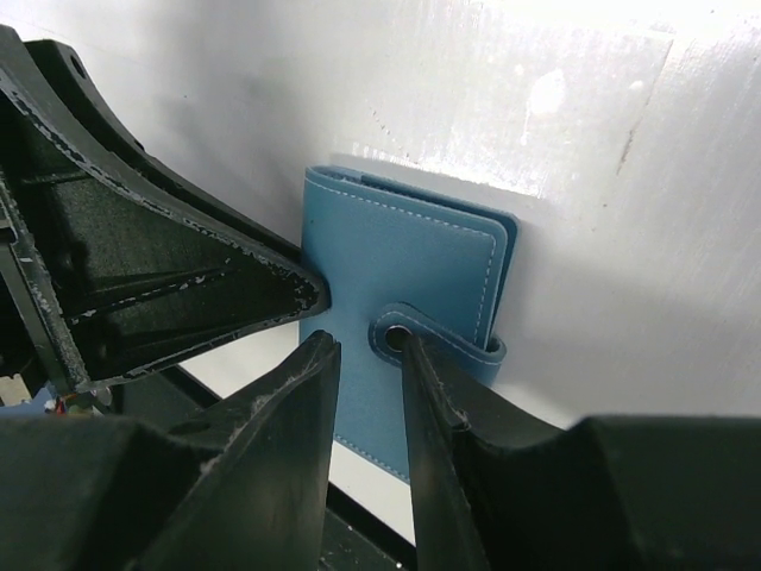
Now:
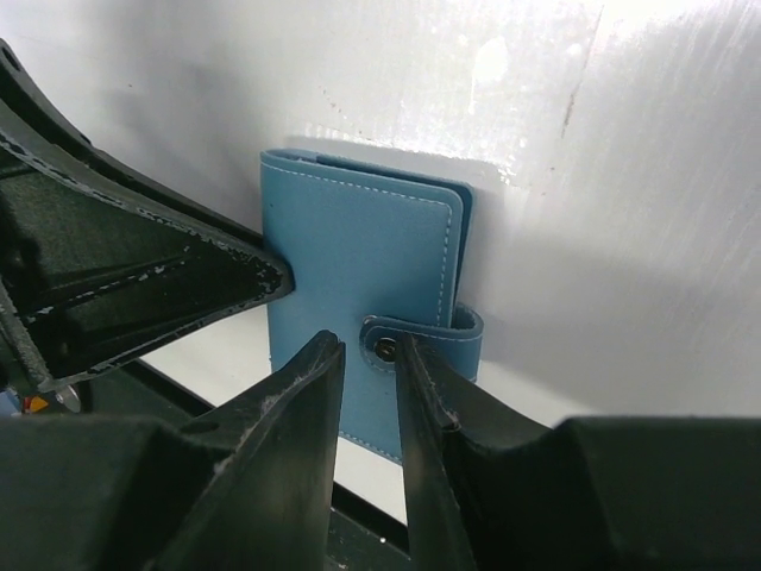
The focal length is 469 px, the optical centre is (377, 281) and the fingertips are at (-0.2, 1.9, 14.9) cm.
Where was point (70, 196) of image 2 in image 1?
[121, 203]
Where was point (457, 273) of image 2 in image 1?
[495, 304]
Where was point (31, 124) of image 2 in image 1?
[91, 131]
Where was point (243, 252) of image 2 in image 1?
[282, 267]
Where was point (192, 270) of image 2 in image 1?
[231, 282]
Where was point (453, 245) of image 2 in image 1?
[494, 276]
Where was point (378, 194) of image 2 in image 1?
[421, 220]
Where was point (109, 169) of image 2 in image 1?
[160, 177]
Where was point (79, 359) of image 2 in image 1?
[116, 363]
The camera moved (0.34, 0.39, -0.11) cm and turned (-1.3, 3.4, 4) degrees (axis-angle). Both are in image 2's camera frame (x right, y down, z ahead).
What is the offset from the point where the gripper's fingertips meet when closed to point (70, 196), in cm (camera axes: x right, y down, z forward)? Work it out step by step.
In image 1: (121, 203)
Lens distortion: small
Without the rotation = (121, 203) rotated by (1.3, -3.4, -4) degrees = (77, 209)
Shift in y = 209 - 196 = 13 px
Pixels from centre = 209 - 281 = -72 px
Depth = (focal length * move down - pixels from centre * move ahead) / shift = (469 * 0.39 - (-72) * (-0.11)) / 13 = (182.91 - 7.92) / 13 = 174.99 / 13 = 13.5 cm
Right of the camera ≈ -9.0 cm
Down from the camera ≈ -2.5 cm
Offset = (right, down, depth) - fingertips = (-9.0, -2.5, 13.5) - (-0.2, 1.9, 14.9) = (-8.8, -4.4, -1.4) cm
Would the fingertips close on that exact spot? no
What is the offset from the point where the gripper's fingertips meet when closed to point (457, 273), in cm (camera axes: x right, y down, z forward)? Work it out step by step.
In image 1: (495, 304)
Lens distortion: small
Without the rotation = (495, 304) rotated by (1.3, -3.4, -4) degrees = (467, 286)
Shift in y = 286 - 273 = 13 px
Pixels from centre = 286 - 281 = 5 px
Depth = (focal length * move down - pixels from centre * move ahead) / shift = (469 * 0.39 - 5 * (-0.11)) / 13 = (182.91 - (-0.55)) / 13 = 183.46 / 13 = 14.1 cm
Right of the camera = (x - centre x) * depth / focal length = (457 - 377) * 14.1 / 469 = 2.4 cm
Down from the camera = (y - centre y) * depth / focal length = (273 - 281) * 14.1 / 469 = -0.2 cm
Offset = (right, down, depth) - fingertips = (2.4, -0.2, 14.1) - (-0.2, 1.9, 14.9) = (2.6, -2.1, -0.8) cm
Would the fingertips close on that exact spot? no
